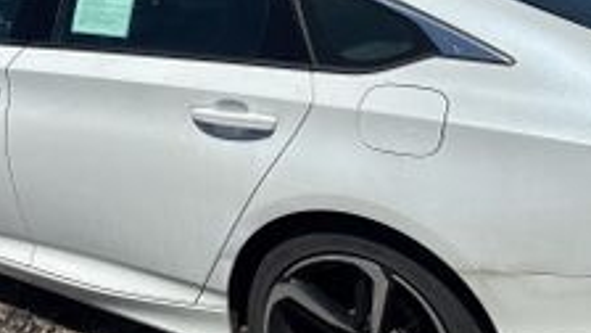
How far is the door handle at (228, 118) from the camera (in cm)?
197.0
